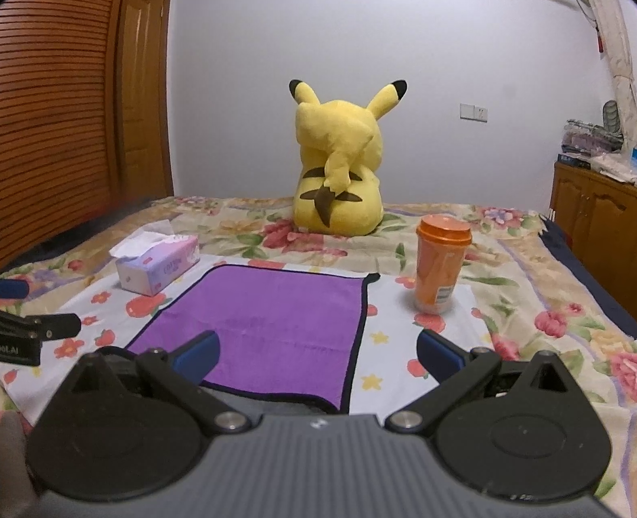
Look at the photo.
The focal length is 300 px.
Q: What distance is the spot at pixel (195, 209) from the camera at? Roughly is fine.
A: About 0.96 meters.
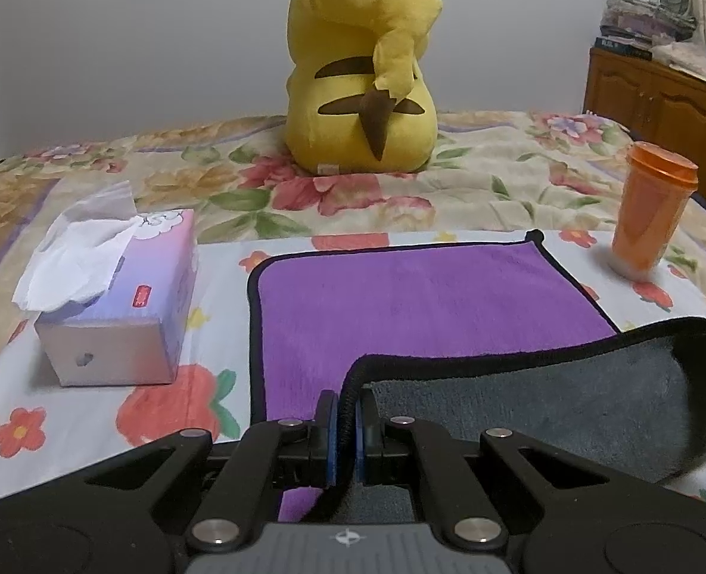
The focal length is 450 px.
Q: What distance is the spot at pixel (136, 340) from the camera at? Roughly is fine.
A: About 0.24 meters.
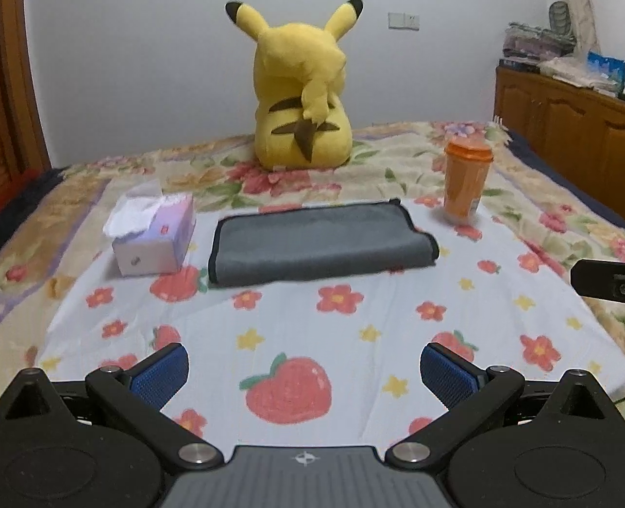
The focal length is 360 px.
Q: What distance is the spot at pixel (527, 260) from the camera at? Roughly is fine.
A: About 0.47 meters.
